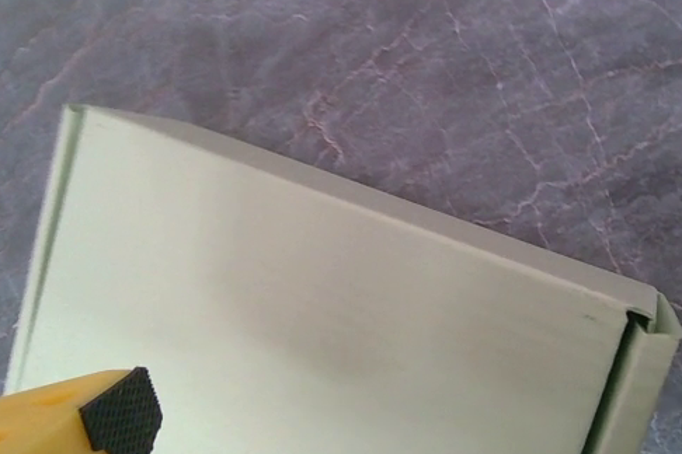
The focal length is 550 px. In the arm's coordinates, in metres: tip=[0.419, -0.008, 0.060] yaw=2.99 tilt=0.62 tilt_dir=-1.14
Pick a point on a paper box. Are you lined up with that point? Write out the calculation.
Paper box: at (371, 360)
Spot straight below the gripper: (452, 373)
Gap right in the image: about -0.017 m
Gap up in the image: about 0.001 m
Image right, in the arm's axes = (cos(yaw), sin(yaw)) = (cos(2.99), sin(2.99)) = (-0.989, 0.151)
Image up, in the arm's axes = (-sin(yaw), cos(yaw)) = (-0.151, -0.989)
Move = gap right * image right + gap up * image up = -0.017 * (-0.989, 0.151) + 0.001 * (-0.151, -0.989) = (0.017, -0.004) m
New position = tip + move = (0.419, -0.008) + (0.017, -0.004) = (0.436, -0.012) m
Distance to move = sqrt(0.017^2 + (-0.004)^2) = 0.017 m
Lined up (within 0.02 m)? 0.017 < 0.02, so yes
